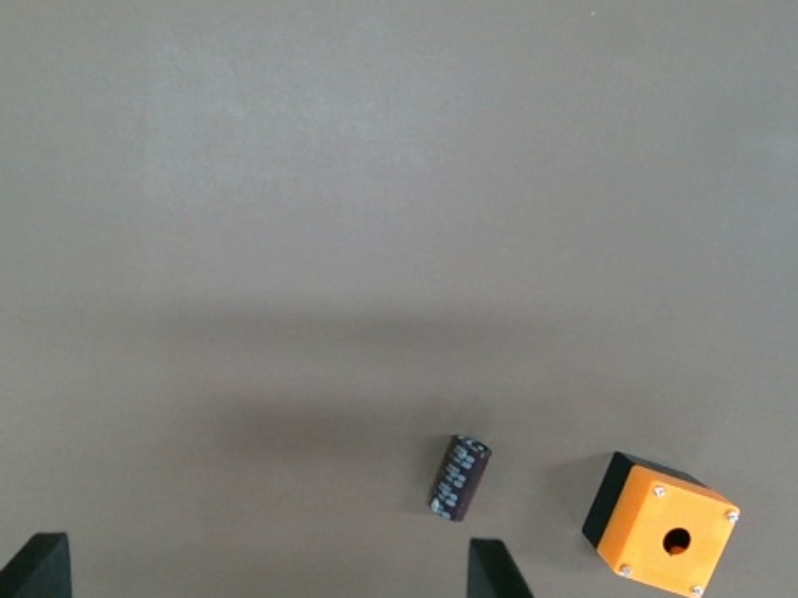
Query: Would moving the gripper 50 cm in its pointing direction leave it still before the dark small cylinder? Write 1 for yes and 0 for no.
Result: 0
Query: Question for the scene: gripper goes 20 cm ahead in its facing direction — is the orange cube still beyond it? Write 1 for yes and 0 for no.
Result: 1
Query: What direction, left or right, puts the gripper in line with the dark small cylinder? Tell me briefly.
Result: Confirmed: right.
